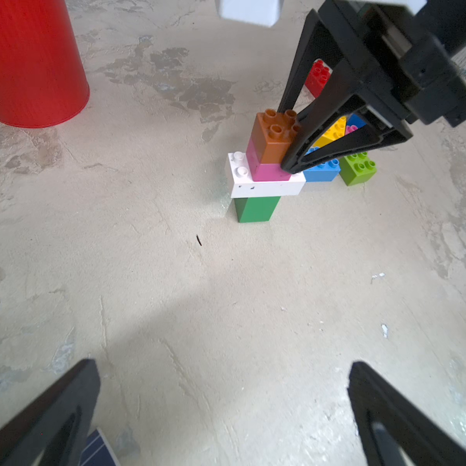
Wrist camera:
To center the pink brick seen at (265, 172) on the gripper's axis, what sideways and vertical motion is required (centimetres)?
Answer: right 2.9, up 3.1
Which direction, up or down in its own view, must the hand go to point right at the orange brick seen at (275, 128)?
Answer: up
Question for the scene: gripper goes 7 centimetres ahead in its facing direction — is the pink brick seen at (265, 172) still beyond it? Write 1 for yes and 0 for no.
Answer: 1
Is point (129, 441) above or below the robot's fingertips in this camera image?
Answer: below
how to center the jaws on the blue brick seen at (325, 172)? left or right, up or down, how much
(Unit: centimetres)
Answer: right 10.9, up 0.7
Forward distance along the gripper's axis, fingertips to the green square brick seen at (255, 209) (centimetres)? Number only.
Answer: 16.3
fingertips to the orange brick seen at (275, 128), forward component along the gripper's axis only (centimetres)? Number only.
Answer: 13.8
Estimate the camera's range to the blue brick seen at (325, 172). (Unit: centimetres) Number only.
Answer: 29.3
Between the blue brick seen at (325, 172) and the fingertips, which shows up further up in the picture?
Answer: the blue brick seen at (325, 172)
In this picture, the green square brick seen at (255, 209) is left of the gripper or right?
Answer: right
